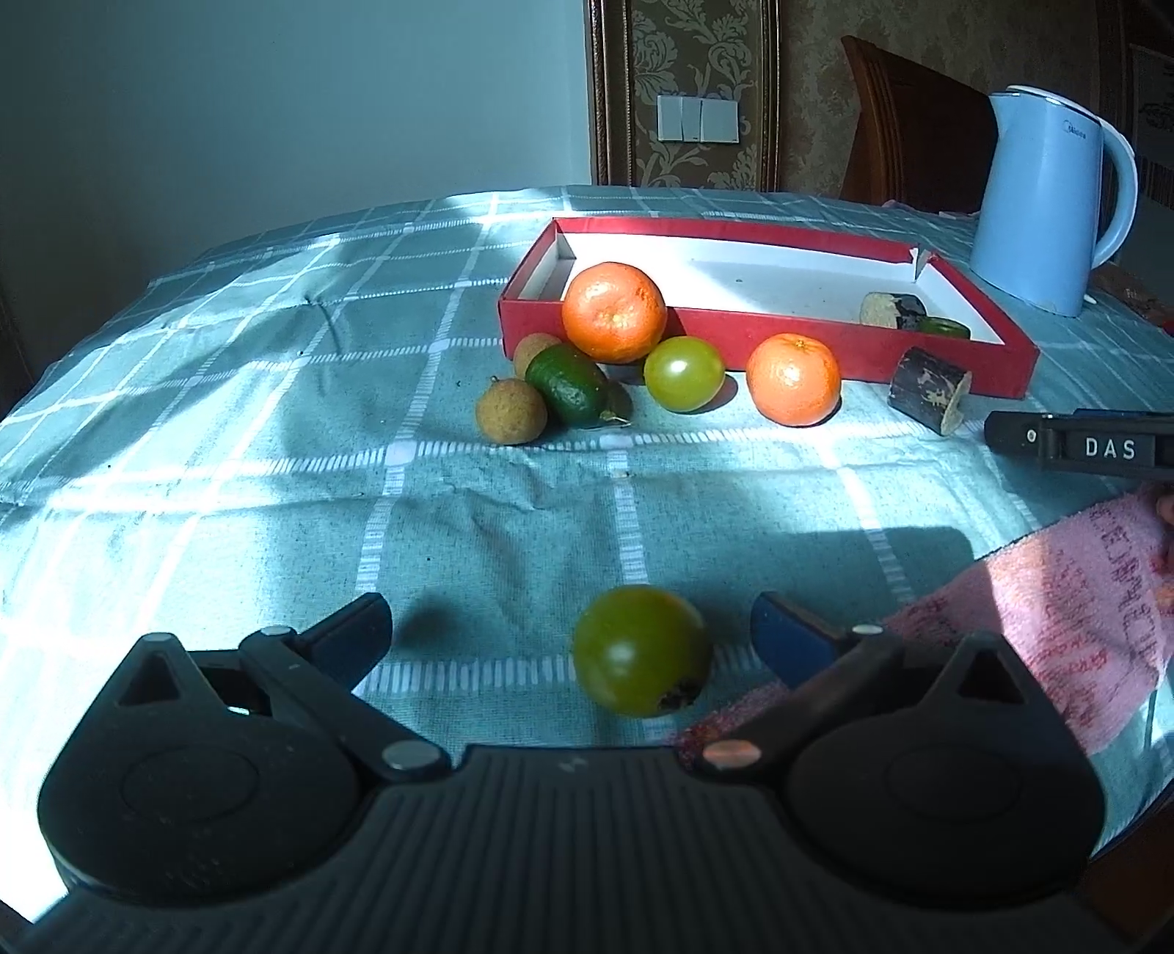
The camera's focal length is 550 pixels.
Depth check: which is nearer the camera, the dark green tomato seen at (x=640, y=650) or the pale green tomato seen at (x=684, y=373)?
the dark green tomato
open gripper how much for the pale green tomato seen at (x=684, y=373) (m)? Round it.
0.03 m
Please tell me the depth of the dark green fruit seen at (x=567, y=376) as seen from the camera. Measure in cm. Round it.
22 cm
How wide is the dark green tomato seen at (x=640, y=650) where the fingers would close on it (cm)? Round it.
3 cm
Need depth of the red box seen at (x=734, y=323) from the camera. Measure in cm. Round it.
25 cm
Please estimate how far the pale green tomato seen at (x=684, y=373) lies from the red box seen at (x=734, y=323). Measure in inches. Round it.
2 in
